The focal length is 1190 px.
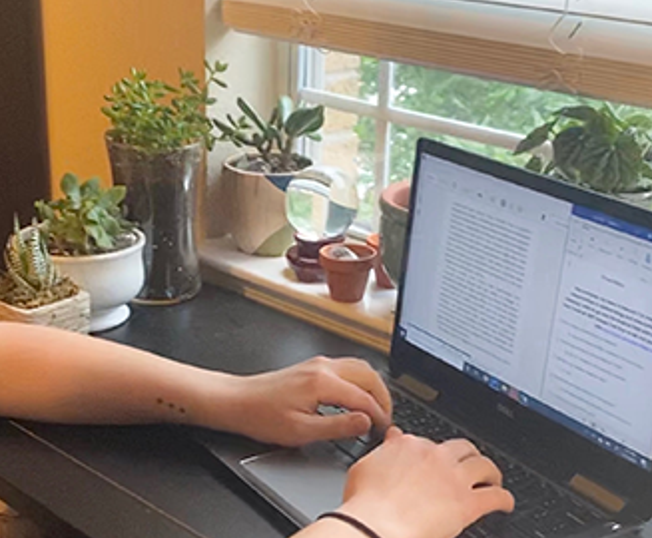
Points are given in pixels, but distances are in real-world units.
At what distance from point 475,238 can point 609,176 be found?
0.50ft

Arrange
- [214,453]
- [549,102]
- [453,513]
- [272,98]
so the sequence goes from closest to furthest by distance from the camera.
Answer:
1. [453,513]
2. [214,453]
3. [549,102]
4. [272,98]

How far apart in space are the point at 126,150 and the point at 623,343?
750mm

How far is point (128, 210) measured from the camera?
1557 mm

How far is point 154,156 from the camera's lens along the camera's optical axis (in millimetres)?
1514

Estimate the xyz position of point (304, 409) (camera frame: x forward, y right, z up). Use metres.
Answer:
(1.18, -0.02, -0.14)

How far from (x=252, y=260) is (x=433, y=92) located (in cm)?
34

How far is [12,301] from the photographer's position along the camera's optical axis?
139cm

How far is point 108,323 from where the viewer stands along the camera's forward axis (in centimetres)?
149

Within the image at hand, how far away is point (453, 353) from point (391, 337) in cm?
14

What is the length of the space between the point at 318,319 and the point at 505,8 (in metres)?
0.45

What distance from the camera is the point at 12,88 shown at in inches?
74.8

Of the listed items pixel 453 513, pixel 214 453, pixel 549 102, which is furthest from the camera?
pixel 549 102

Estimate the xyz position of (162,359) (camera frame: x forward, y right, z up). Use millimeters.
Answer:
(1279, -178, -99)

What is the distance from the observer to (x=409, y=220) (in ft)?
4.07

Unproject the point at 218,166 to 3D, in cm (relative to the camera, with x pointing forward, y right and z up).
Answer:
(170, -16, 15)

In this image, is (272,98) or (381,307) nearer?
(381,307)

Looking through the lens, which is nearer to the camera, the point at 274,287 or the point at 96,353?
the point at 96,353

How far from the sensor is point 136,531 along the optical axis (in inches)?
41.4

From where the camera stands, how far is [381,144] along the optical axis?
5.55ft

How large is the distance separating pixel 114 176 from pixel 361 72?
39 cm

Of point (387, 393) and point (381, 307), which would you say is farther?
point (381, 307)

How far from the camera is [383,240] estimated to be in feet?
4.81
